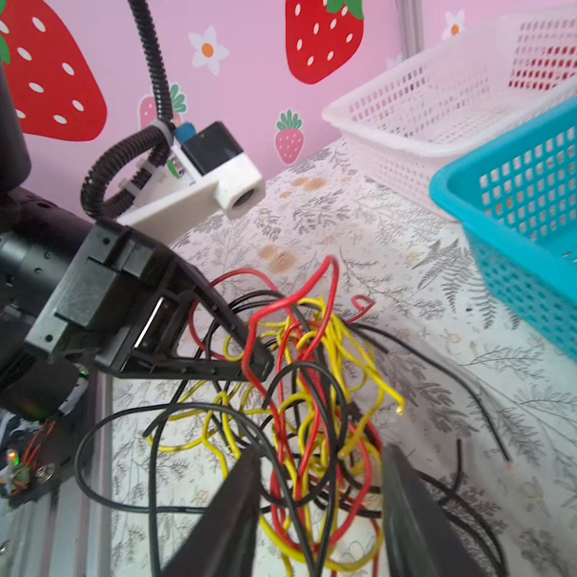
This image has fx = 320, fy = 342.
how far to the exposed circuit board at (15, 471) from the fingertips
In inches, please. Use a full sentence. Right now, the exposed circuit board at (15, 471) is 13.5 inches from the gripper tips.
